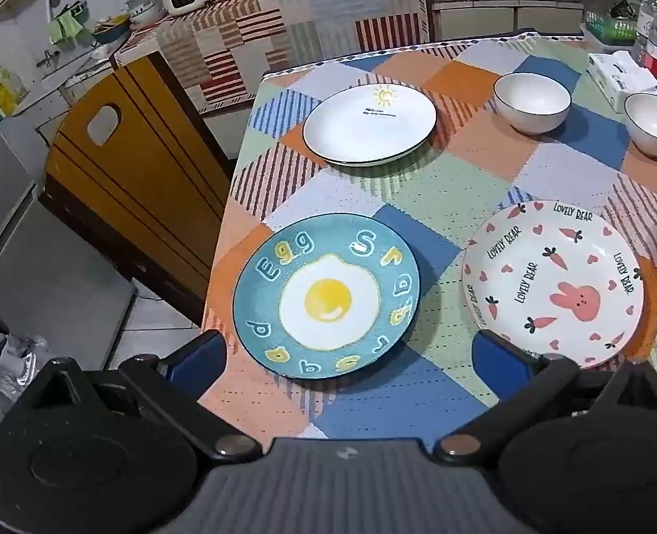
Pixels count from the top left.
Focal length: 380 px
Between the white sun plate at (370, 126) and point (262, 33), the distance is 1.072 m.
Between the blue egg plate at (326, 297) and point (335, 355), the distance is 0.070 m.
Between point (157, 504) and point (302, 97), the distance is 0.734 m.
